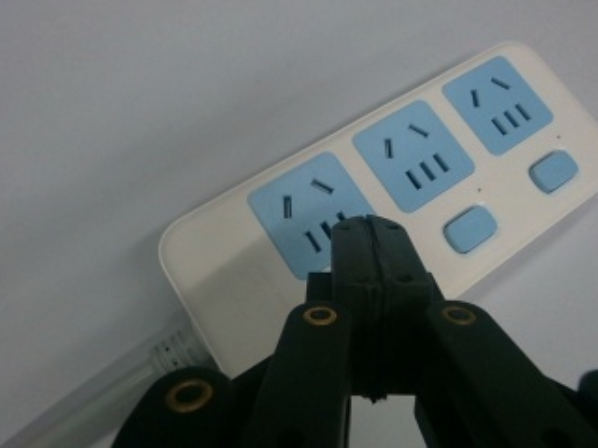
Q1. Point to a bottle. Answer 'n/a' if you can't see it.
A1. n/a

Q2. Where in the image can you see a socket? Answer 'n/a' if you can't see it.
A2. (311, 208)

